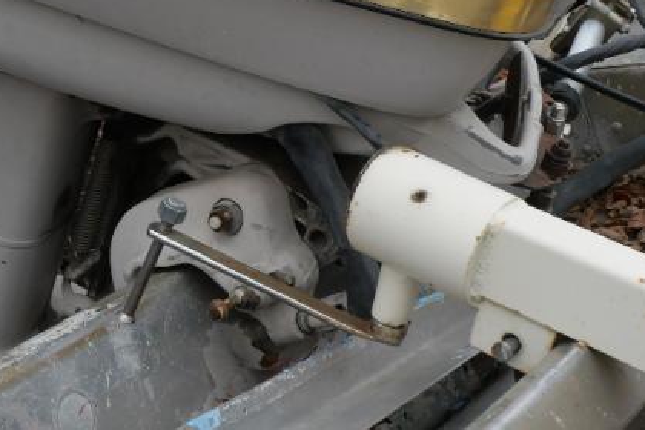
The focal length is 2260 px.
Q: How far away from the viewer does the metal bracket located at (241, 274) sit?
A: Close to 137 centimetres.
